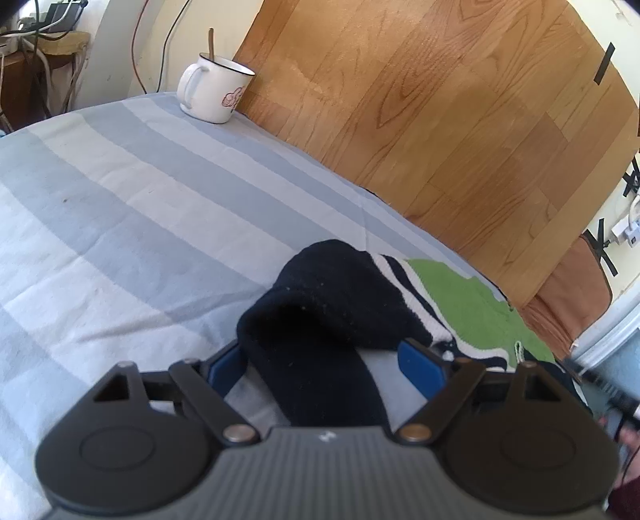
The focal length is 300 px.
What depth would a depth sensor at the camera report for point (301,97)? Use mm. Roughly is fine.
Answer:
Roughly 432mm.
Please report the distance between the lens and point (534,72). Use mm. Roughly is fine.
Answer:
Roughly 323mm.
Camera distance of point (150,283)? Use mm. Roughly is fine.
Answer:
Roughly 154mm.
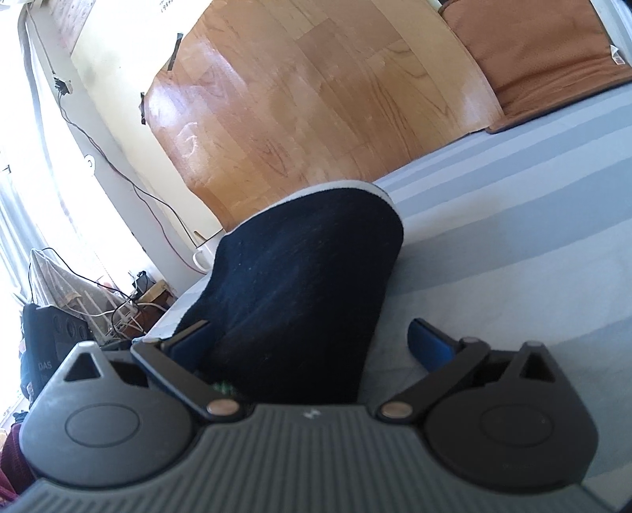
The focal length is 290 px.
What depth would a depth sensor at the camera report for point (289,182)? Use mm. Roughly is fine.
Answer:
Roughly 623mm.
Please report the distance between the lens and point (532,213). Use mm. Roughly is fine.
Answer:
Roughly 158mm.
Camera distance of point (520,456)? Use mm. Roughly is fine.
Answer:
Roughly 36mm.
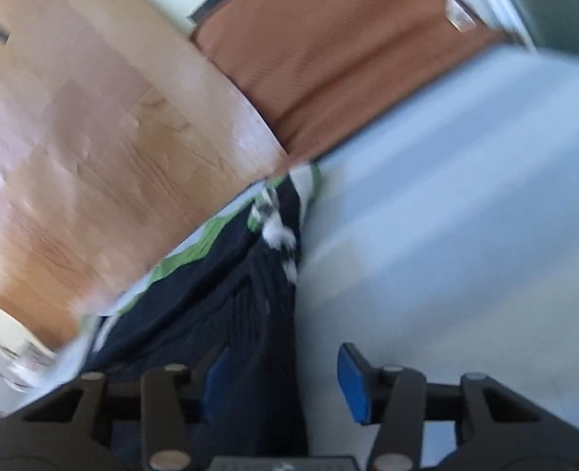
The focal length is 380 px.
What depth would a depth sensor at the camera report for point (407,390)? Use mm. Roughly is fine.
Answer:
Roughly 78mm.
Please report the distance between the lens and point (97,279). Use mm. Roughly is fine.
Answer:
Roughly 623mm.
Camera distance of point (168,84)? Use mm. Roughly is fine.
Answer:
Roughly 473mm.
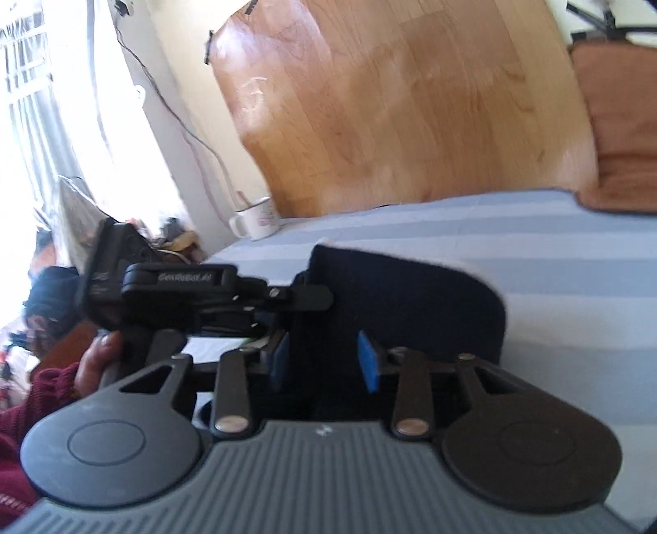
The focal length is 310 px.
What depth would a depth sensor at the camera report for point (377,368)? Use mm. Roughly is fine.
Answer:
Roughly 93mm.
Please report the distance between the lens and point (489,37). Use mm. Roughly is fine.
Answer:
Roughly 302mm.
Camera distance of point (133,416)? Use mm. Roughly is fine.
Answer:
Roughly 51mm.
